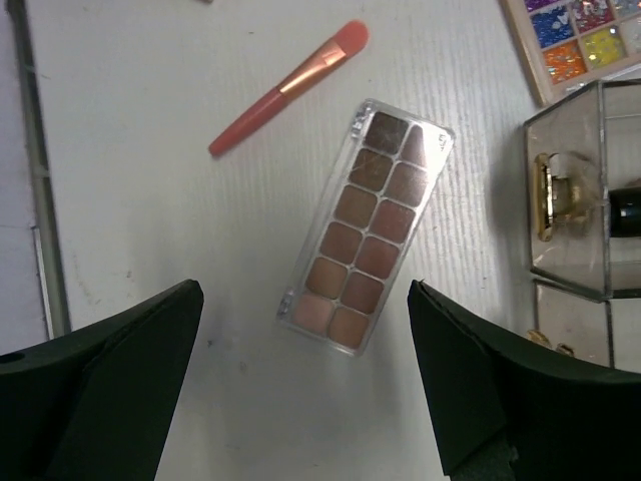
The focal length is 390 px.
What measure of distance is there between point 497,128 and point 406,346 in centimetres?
12.6

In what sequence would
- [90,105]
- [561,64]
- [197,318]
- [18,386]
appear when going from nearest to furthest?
[18,386] → [197,318] → [561,64] → [90,105]

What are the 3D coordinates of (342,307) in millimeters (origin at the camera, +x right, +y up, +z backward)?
(12, -33, -216)

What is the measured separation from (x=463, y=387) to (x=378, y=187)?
0.132m

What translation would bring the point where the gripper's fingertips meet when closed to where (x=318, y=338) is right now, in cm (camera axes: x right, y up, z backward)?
(0.5, -3.5, -7.1)

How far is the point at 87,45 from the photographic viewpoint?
22.7cm

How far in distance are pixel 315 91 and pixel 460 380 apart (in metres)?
0.170

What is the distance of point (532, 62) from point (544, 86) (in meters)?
0.014

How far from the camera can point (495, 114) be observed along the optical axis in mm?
203

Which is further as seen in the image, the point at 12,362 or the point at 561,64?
the point at 561,64

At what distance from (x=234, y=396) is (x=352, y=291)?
95mm

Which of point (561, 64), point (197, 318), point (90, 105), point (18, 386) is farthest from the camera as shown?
point (90, 105)

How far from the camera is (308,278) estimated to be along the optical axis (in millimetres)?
217

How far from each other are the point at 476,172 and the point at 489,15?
0.081 meters

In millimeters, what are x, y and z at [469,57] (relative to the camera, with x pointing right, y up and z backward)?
(77, 99, -203)

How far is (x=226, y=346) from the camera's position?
0.229 metres

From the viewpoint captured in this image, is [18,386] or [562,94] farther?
[562,94]

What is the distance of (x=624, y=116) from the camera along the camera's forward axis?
7.55 inches

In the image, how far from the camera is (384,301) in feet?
0.699

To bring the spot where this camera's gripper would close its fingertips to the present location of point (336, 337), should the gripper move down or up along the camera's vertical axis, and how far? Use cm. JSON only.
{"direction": "down", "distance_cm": 3.4}

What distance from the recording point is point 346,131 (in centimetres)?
21.3

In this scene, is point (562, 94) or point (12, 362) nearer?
point (12, 362)

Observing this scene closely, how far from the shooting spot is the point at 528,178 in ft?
0.660

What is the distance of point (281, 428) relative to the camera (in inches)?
8.99

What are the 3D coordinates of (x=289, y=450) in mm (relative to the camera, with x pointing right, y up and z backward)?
(-18, -120, -229)

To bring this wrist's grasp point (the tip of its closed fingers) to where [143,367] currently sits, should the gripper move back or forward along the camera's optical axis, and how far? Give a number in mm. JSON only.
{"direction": "back", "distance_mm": 47}

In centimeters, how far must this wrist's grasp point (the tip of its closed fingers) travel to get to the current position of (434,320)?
5.2
